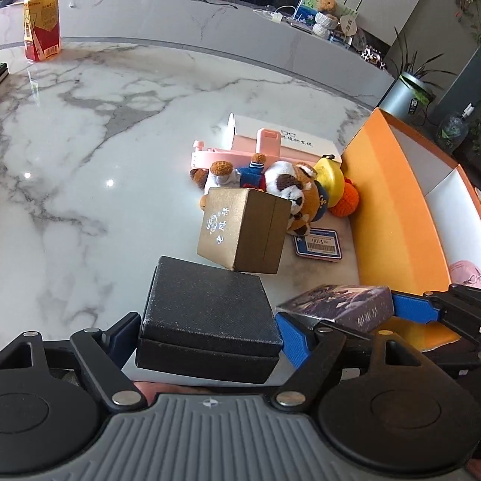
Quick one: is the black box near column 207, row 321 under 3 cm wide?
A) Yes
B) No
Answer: B
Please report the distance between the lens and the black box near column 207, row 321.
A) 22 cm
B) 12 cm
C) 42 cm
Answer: B
